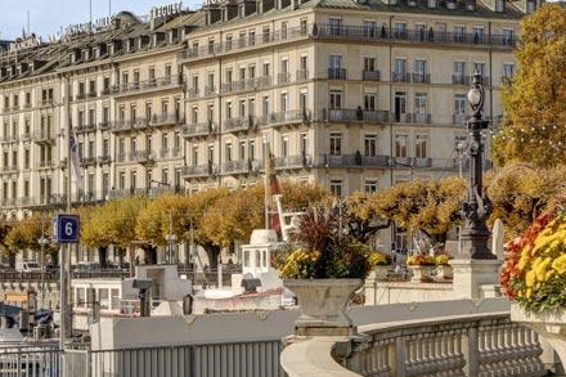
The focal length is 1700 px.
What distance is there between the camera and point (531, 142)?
6856 centimetres

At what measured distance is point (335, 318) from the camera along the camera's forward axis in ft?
54.2

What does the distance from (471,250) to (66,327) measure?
9094 mm

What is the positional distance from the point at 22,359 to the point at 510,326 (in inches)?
418

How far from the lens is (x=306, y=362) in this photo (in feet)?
37.9

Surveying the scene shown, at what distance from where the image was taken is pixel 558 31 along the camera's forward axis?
70.6 m

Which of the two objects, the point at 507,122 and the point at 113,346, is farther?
the point at 507,122

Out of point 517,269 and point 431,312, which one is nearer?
point 517,269

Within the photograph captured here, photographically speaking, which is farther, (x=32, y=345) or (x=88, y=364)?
(x=32, y=345)

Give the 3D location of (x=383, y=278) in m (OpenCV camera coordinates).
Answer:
(3.05, 2.72, 51.34)

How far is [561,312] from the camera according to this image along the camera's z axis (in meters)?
7.21

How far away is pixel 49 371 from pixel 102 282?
52.7 metres

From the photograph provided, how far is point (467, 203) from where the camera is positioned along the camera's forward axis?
123 feet

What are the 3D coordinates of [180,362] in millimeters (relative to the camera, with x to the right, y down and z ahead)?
(-1532, 2605, 25653)

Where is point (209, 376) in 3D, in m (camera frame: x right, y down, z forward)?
(-1.12, 2.84, 25.82)

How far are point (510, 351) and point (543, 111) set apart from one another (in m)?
49.7

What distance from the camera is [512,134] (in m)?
69.1

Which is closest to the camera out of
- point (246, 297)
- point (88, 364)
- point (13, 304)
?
point (88, 364)

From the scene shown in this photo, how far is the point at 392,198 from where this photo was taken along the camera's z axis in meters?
76.9

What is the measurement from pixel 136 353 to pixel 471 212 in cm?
1342

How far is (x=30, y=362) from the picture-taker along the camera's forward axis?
28.0m

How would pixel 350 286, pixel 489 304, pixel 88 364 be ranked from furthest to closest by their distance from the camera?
pixel 489 304 → pixel 88 364 → pixel 350 286

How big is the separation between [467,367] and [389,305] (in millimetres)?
13800
